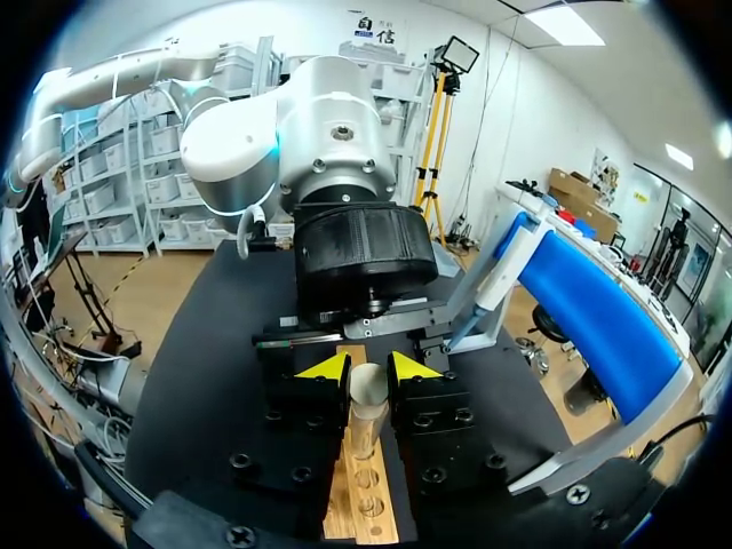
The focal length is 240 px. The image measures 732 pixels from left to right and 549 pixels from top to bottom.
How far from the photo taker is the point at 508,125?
2011 millimetres

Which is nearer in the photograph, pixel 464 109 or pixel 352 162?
pixel 352 162

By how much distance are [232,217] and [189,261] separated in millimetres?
2071

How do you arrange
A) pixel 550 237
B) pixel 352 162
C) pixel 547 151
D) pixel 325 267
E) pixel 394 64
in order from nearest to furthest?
pixel 325 267, pixel 352 162, pixel 550 237, pixel 394 64, pixel 547 151

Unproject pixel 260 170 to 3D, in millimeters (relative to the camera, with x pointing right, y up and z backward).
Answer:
(-110, 96, -209)

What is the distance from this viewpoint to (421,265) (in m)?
0.101

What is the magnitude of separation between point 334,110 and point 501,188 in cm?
237.2

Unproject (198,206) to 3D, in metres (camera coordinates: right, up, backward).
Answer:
(-1.618, 0.573, -1.787)

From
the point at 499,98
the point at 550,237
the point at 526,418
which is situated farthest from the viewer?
the point at 499,98

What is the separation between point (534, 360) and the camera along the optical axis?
1.223 metres

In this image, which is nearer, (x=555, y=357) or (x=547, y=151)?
(x=555, y=357)

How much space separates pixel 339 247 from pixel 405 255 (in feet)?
0.087

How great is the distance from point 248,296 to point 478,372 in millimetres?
466

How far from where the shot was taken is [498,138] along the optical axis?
82.64 inches

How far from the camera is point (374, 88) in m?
1.409

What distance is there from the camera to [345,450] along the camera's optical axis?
0.177m

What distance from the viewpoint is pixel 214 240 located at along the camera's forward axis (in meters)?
1.633

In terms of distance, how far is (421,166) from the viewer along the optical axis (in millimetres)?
1579

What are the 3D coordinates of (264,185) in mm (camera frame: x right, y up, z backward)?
(-116, 89, -234)

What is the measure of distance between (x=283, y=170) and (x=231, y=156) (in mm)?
67

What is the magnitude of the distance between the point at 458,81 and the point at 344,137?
73.04 inches

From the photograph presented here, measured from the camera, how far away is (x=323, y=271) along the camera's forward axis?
93 millimetres

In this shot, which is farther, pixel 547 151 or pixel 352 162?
pixel 547 151
